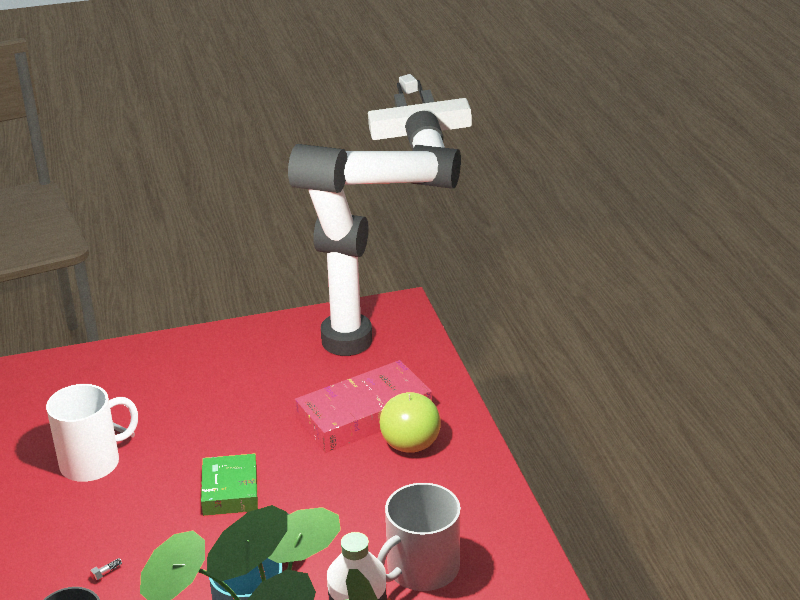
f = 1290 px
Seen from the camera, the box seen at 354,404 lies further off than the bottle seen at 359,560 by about 0.41 m.
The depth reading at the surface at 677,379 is 3.36 m.
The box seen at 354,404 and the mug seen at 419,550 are 0.33 m apart.
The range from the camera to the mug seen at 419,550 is 1.53 m.
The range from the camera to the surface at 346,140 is 4.56 m.
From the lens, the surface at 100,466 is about 1.74 m away.
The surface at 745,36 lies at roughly 5.28 m from the camera.
